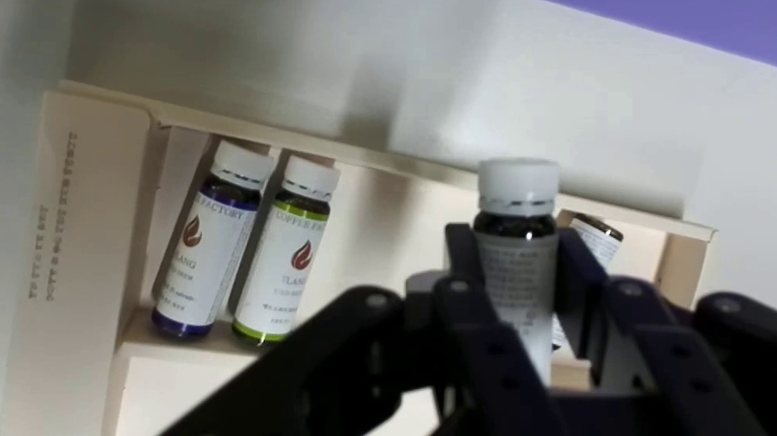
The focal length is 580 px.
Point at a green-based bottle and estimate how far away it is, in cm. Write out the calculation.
Position in the image: (285, 260)
Endpoints: (256, 339), (318, 162)
Apparent size = √((318 - 256)² + (339 - 162)²) = 188 px
True size ≈ 7.5 cm
Depth = focal length · true size / apparent size = 580 · 7.5 / 188 = 23.1 cm
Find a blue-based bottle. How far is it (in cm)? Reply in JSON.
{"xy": [208, 254], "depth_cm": 22.0}
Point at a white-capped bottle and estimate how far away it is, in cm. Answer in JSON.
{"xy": [518, 268], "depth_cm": 15.3}
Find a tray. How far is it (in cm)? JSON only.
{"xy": [70, 228], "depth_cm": 20.3}
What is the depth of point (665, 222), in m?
0.266
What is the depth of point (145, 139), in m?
0.204
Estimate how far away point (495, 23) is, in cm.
25.5
